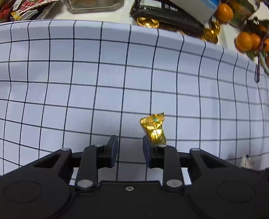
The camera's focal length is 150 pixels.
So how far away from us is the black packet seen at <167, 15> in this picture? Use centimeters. Approximately 21.4 cm
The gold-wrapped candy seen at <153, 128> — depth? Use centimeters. Approximately 19.3 cm
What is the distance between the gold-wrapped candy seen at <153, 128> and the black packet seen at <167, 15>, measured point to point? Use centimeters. Approximately 18.4 cm
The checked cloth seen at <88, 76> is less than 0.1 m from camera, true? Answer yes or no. No
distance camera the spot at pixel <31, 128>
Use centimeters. Approximately 19.0 cm
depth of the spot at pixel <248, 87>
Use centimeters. Approximately 23.7 cm
